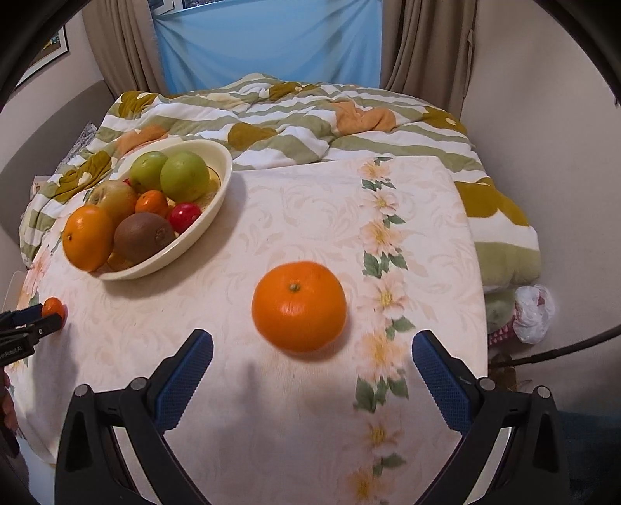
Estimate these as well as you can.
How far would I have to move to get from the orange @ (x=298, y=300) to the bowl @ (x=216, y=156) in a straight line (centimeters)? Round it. 21
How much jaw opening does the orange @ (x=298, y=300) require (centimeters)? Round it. 6
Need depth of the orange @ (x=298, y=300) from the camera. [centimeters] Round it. 13
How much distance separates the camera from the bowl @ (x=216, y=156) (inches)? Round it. 9
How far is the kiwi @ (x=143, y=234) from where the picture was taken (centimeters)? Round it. 15
